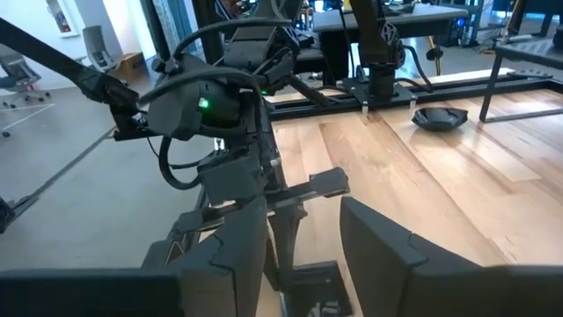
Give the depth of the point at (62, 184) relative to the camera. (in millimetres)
Approximately 2245mm.

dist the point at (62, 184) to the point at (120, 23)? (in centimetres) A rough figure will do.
Approximately 360cm.

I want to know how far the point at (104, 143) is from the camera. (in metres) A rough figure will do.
Approximately 2.86m.

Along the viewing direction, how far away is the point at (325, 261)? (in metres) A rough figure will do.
Approximately 0.31m.

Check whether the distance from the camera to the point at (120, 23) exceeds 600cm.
No.

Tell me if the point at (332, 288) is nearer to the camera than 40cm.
Yes.

